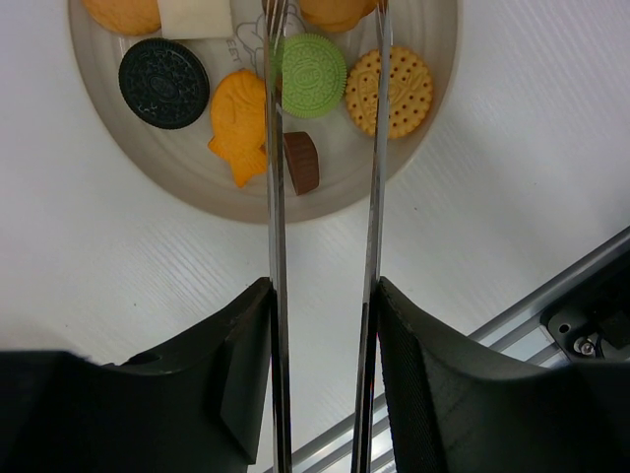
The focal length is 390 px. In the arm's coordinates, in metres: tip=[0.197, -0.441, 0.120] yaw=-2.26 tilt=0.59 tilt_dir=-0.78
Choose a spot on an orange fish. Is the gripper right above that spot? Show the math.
Orange fish: at (237, 108)
Where the gripper would land: (315, 222)
Offset right in the picture ≈ -0.041 m
Offset up in the picture ≈ 0.070 m
Picture right, in the arm's axes = (cos(yaw), sin(yaw)) = (cos(-2.26), sin(-2.26)) = (-0.636, -0.772)
Picture up, in the arm's axes = (-sin(yaw), cos(yaw)) = (0.772, -0.636)
Move = offset right × picture right + offset up × picture up = -0.041 × (-0.636, -0.772) + 0.070 × (0.772, -0.636) = (0.080, -0.013) m
Target = tip + move = (0.197, -0.441) + (0.080, -0.013) = (0.277, -0.454) m
Length of the move = √(0.080² + (-0.013)²) = 0.081 m
Lined up (within 0.02 m)? 0.081 ≥ 0.02, so no
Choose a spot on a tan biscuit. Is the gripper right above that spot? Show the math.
Tan biscuit: at (125, 17)
Where the gripper would land: (315, 222)
Offset right in the picture ≈ -0.094 m
Offset up in the picture ≈ 0.114 m
Picture right, in the arm's axes = (cos(yaw), sin(yaw)) = (cos(-2.26), sin(-2.26)) = (-0.636, -0.772)
Picture up, in the arm's axes = (-sin(yaw), cos(yaw)) = (0.772, -0.636)
Move = offset right × picture right + offset up × picture up = -0.094 × (-0.636, -0.772) + 0.114 × (0.772, -0.636) = (0.148, 0.000) m
Target = tip + move = (0.197, -0.441) + (0.148, 0.000) = (0.345, -0.441) m
Length of the move = √(0.148² + 0.000²) = 0.148 m
Lined up (within 0.02 m)? 0.148 ≥ 0.02, so no
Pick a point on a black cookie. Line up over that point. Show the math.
Black cookie: at (162, 79)
Where the gripper would land: (315, 222)
Offset right in the picture ≈ -0.079 m
Offset up in the picture ≈ 0.085 m
Picture right, in the arm's axes = (cos(yaw), sin(yaw)) = (cos(-2.26), sin(-2.26)) = (-0.636, -0.772)
Picture up, in the arm's axes = (-sin(yaw), cos(yaw)) = (0.772, -0.636)
Move = offset right × picture right + offset up × picture up = -0.079 × (-0.636, -0.772) + 0.085 × (0.772, -0.636) = (0.116, 0.007) m
Target = tip + move = (0.197, -0.441) + (0.116, 0.007) = (0.313, -0.434) m
Length of the move = √(0.116² + 0.007²) = 0.116 m
Lined up before moving (within 0.02 m)? 0.116 ≥ 0.02, so no
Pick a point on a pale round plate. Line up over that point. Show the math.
Pale round plate: at (175, 158)
Where the gripper would land: (315, 222)
Offset right in the picture ≈ -0.081 m
Offset up in the picture ≈ 0.043 m
Picture right, in the arm's axes = (cos(yaw), sin(yaw)) = (cos(-2.26), sin(-2.26)) = (-0.636, -0.772)
Picture up, in the arm's axes = (-sin(yaw), cos(yaw)) = (0.772, -0.636)
Move = offset right × picture right + offset up × picture up = -0.081 × (-0.636, -0.772) + 0.043 × (0.772, -0.636) = (0.085, 0.035) m
Target = tip + move = (0.197, -0.441) + (0.085, 0.035) = (0.282, -0.406) m
Length of the move = √(0.085² + 0.035²) = 0.092 m
Lined up before moving (within 0.02 m)? 0.092 ≥ 0.02, so no
